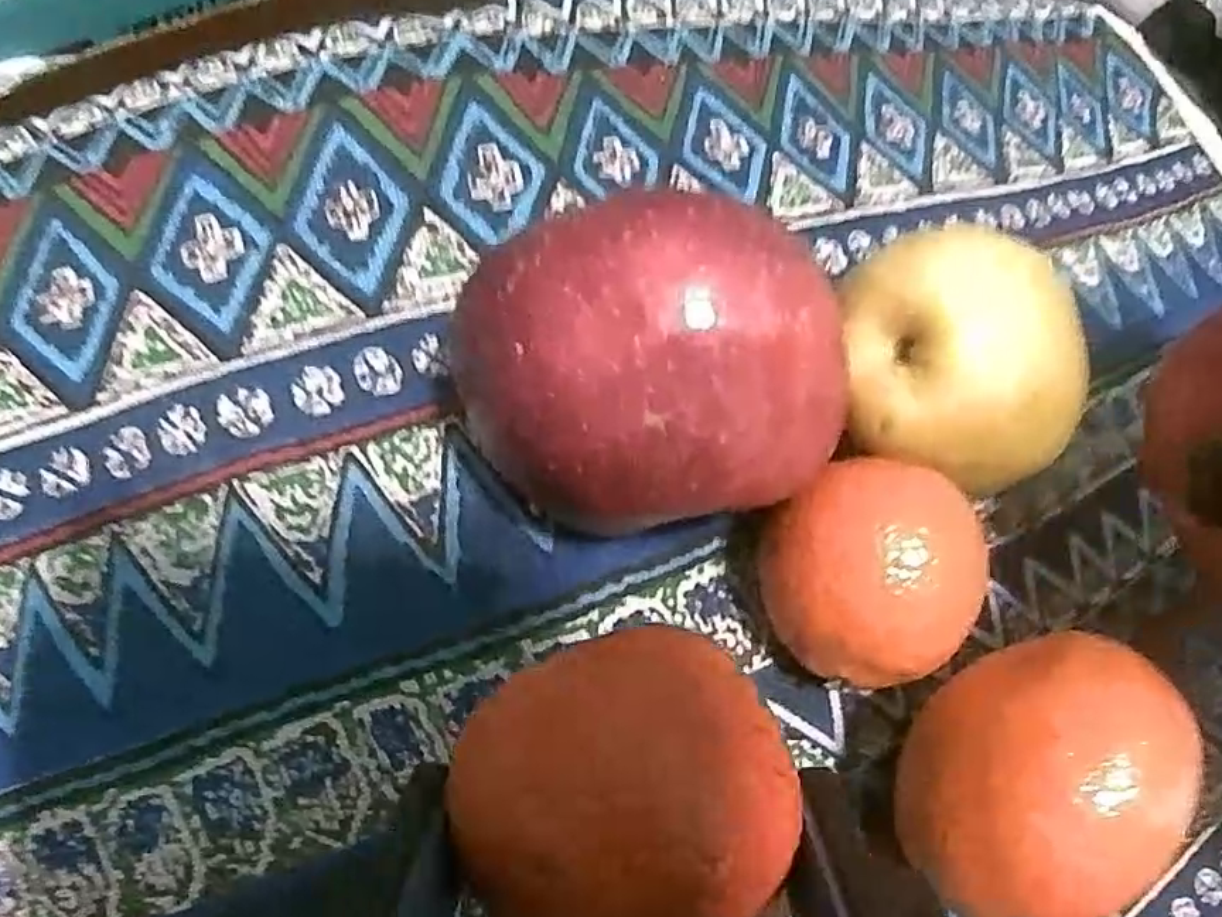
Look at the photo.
<question>To lose sight of the small orange near (870, 569) as quickly as possible by panning, which way should the camera go, left or right?
[A] left [B] right</question>
<answer>[A] left</answer>
<question>If a bug swapped left and right in a detector, which object would it wrongly call the right one, the yellow apple near (963, 333) or the red apple near (641, 351)?
[A] the red apple [B] the yellow apple</question>
<answer>[A] the red apple</answer>
<question>If the picture were reflected across its vertical centre line, is the red apple near (641, 351) then to the left or right of the yellow apple near (963, 333)?
[A] right [B] left</question>
<answer>[A] right</answer>
